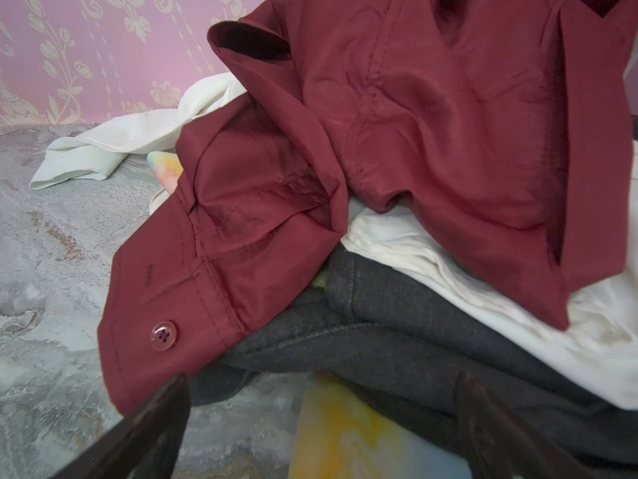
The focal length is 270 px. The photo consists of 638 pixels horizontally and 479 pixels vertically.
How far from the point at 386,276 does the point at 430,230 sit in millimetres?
27

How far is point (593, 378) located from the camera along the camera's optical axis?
0.110m

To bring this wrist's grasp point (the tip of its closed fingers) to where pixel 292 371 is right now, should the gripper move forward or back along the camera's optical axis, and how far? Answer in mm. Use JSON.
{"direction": "forward", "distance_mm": 28}

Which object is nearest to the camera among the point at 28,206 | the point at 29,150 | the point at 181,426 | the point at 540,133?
the point at 181,426

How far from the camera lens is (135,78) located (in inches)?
15.91

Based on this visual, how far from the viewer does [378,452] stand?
0.120 m

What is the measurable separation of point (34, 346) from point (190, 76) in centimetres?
36.3

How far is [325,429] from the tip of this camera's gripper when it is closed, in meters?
0.046

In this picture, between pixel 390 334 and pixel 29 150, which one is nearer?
pixel 390 334

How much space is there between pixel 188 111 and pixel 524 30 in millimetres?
285

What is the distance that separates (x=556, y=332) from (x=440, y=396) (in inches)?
2.18

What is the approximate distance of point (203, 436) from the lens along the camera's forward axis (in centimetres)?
15.4

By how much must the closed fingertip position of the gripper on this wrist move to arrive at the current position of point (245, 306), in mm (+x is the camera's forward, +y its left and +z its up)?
(25, 32, 20)

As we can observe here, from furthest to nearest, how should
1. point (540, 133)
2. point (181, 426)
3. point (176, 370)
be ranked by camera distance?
point (540, 133) > point (176, 370) > point (181, 426)

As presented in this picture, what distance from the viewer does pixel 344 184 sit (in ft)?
0.420

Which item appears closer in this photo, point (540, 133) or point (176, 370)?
point (176, 370)

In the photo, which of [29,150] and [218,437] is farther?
[29,150]

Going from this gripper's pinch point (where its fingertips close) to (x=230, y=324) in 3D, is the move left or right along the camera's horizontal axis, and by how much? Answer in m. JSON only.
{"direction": "left", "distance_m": 0.037}

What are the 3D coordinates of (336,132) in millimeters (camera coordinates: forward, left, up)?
(139, -9, 53)

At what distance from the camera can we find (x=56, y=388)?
0.176 metres

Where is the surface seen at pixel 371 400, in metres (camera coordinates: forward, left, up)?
(0.128, -0.025, -0.071)

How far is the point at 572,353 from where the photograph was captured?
111 millimetres

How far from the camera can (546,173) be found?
0.433ft

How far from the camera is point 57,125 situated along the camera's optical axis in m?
0.426

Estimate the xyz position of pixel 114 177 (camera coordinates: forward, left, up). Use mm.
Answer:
(324, 249, 70)

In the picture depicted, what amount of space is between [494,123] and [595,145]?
0.141 feet

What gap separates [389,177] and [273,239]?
0.197 ft
